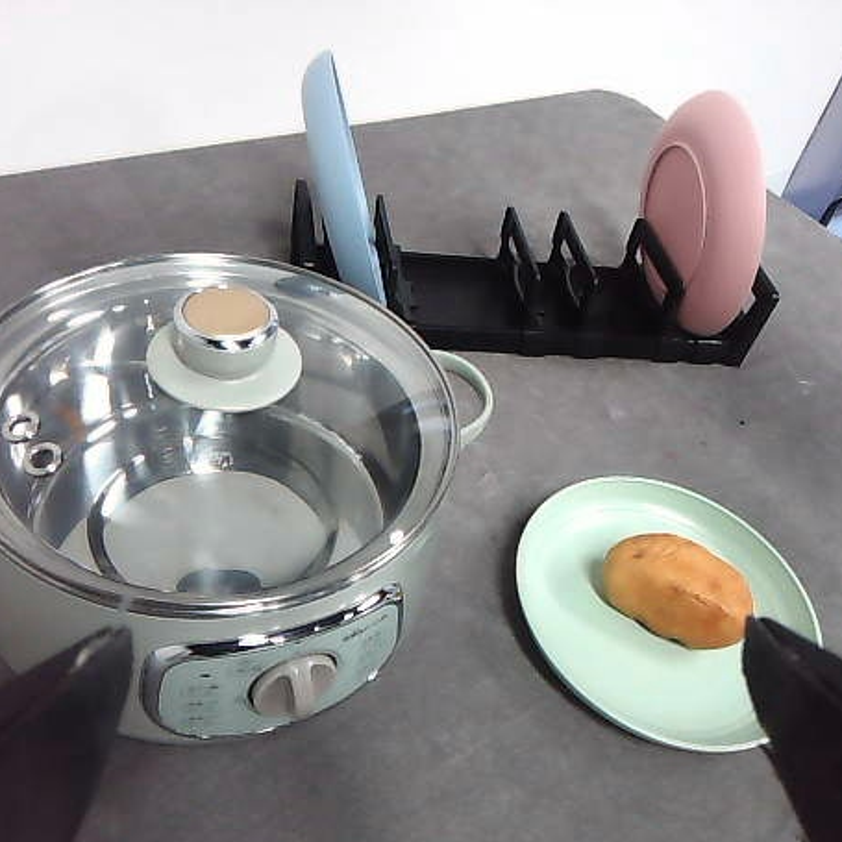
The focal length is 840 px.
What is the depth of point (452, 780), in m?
0.45
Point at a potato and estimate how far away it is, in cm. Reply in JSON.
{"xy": [680, 587], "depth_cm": 51.2}
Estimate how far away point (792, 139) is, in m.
1.62
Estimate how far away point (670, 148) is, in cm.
71.1
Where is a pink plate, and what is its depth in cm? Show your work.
Location: (702, 204)
Opposite edges: (703, 93), (703, 335)
Size in the image = 335 - 93 = 242 px
Physical size: about 19.4 cm
Depth = focal length * physical size / size in the image = 840 * 19.4 / 242 = 67.3 cm
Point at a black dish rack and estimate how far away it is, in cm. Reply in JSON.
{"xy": [576, 304], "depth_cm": 73.4}
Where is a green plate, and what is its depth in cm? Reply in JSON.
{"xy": [576, 611], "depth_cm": 54.4}
